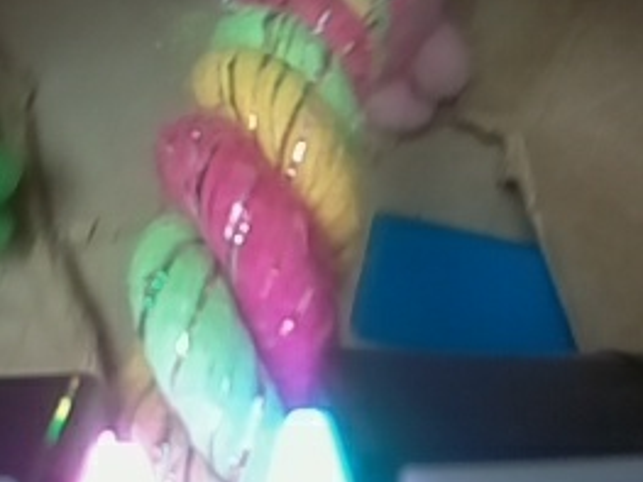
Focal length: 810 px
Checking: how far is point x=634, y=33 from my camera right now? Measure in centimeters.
18.4 cm
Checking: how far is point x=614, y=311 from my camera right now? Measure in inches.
7.4 in
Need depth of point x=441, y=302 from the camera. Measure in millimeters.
184 mm
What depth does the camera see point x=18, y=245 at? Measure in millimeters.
173 mm
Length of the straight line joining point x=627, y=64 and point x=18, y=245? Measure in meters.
0.140 m
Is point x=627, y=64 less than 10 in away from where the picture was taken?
Yes
